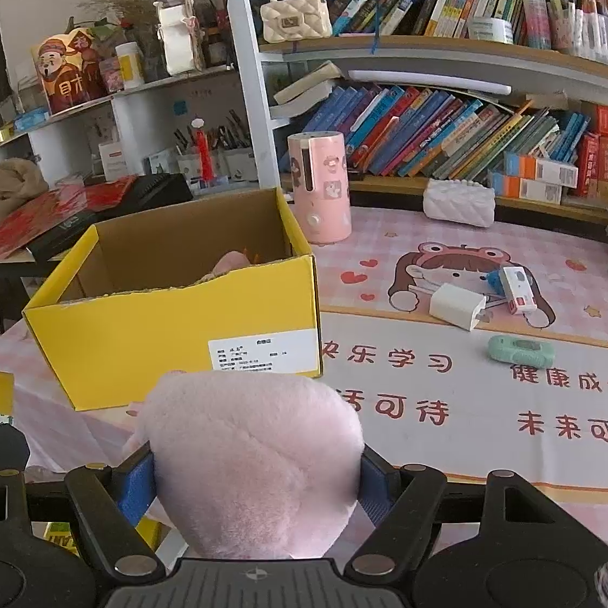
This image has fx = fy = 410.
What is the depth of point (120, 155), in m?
0.965
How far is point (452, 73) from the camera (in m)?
0.586
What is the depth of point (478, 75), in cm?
56.7
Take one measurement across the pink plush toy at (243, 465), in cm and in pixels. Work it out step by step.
Real size: about 6.1 cm
Endpoints: (154, 462), (359, 470)
Apparent size = sqrt((359 - 154)^2 + (470 - 462)^2) = 205 px
